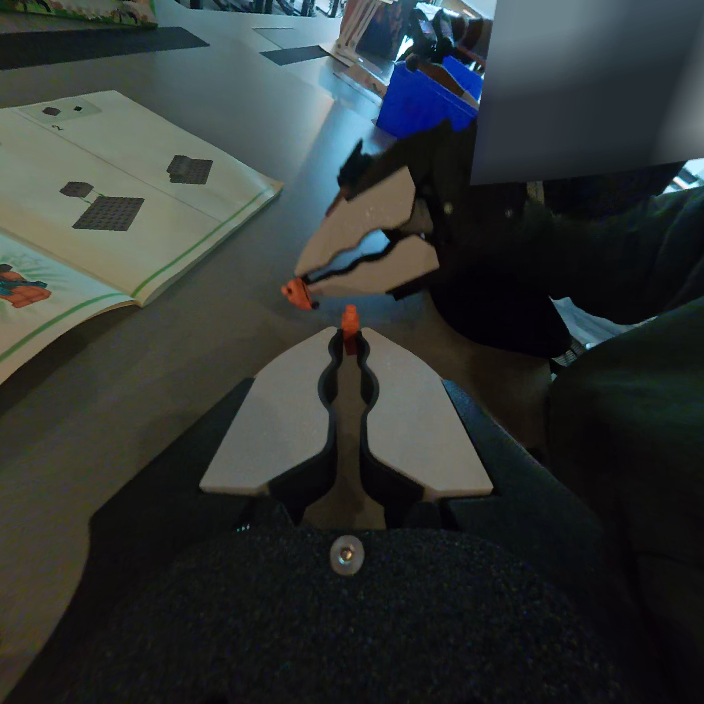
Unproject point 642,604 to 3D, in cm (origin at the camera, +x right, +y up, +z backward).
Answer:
(16.5, -14.4, -16.8)

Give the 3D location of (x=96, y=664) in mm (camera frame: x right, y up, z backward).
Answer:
(-33, -40, -38)

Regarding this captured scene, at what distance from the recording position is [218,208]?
0.25 meters

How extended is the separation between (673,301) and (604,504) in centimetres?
20.1

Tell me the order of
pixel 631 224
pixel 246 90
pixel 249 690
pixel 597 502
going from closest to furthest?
pixel 249 690 → pixel 597 502 → pixel 631 224 → pixel 246 90

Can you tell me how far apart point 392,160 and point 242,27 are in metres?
0.83

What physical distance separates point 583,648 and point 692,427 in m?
0.23

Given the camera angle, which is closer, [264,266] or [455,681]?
[455,681]

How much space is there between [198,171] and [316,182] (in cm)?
12.8

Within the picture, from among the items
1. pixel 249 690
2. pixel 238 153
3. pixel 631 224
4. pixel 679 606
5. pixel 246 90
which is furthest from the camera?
pixel 246 90

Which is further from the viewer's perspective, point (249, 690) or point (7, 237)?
point (7, 237)

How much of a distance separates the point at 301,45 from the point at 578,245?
928 millimetres

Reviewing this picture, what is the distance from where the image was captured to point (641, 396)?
0.22 meters

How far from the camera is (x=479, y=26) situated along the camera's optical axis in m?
0.81

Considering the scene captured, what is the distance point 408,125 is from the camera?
1.904ft

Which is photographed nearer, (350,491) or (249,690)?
(249,690)

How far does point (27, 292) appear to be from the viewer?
0.14 meters

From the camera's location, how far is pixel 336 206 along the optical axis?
176 mm

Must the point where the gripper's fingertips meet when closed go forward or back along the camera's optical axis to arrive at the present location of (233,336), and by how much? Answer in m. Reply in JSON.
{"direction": "forward", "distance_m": 0.049}

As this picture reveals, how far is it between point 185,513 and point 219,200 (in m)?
0.27

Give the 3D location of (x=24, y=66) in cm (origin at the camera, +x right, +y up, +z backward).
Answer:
(-28.2, 24.6, -25.4)

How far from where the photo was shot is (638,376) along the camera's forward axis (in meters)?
0.23

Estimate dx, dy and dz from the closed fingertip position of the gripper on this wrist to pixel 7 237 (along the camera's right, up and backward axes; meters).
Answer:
(-0.192, 0.055, -0.022)

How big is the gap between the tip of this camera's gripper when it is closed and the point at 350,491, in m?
0.09

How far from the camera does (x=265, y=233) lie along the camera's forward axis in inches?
10.21

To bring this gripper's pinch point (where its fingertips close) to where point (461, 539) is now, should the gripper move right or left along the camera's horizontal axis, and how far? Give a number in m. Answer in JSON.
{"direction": "right", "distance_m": 0.020}

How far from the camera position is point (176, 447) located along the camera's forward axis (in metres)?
0.07
